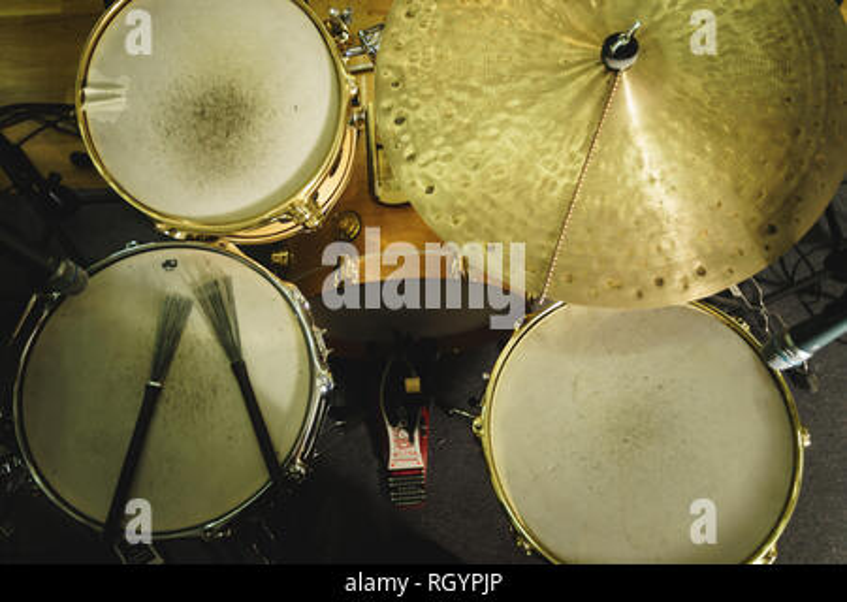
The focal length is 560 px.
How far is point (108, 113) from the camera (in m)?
0.712
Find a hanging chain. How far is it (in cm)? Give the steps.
Position in the image: (578, 187)
Opposite edges: (541, 301), (620, 72)
Apparent size = sqrt((620 - 541)^2 + (301 - 72)^2) = 242 px
Actual size ≈ 23.3 cm
Distance from the camera = focal length * actual size / apparent size = 560 * 23.3 / 242 = 53.9 cm
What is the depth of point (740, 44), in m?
0.531
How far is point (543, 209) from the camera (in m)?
0.544
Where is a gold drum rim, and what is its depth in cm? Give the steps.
Position in the image: (518, 520)
Opposite edges: (473, 426), (800, 452)
Apparent size = sqrt((800 - 473)^2 + (452 - 426)^2) = 328 px
Actual size ≈ 39.8 cm
Distance from the camera = focal length * actual size / apparent size = 560 * 39.8 / 328 = 68.0 cm
